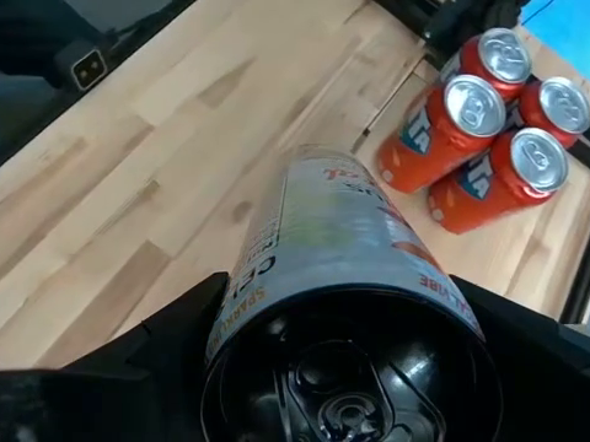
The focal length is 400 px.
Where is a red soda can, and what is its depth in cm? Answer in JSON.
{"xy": [491, 57], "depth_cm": 33.0}
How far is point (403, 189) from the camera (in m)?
0.40
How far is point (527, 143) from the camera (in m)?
0.32
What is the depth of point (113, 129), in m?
0.50
